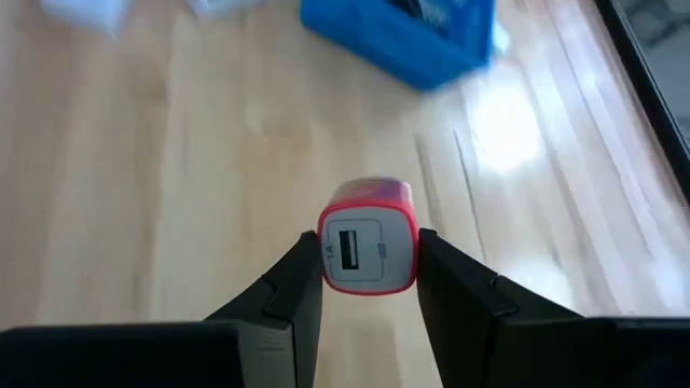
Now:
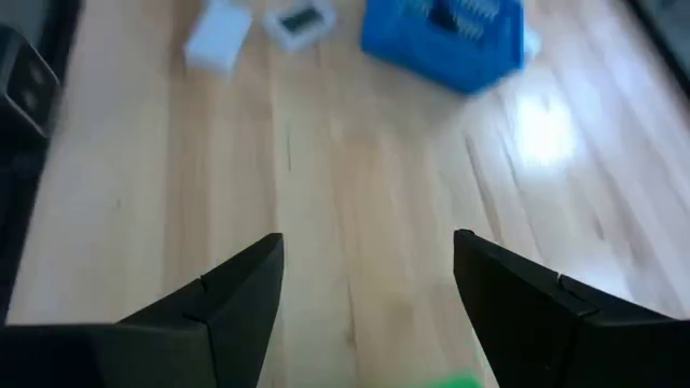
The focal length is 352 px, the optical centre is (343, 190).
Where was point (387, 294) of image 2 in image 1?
hidden
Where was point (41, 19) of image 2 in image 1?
out of view
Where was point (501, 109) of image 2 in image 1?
[461, 107]
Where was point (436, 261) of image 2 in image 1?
hidden
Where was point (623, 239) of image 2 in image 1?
[578, 261]
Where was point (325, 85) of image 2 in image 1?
[248, 59]
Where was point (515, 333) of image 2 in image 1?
on the gripper
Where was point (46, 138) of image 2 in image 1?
out of view
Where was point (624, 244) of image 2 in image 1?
[579, 266]
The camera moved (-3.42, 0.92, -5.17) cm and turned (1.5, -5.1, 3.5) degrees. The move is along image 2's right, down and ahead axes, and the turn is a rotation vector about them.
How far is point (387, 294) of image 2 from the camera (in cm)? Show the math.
Match in image 1: hidden, so can't triangulate
Depth ≈ 24.8 cm
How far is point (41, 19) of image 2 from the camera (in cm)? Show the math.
Match in image 1: out of view, so can't triangulate
Depth ≈ 25.0 cm
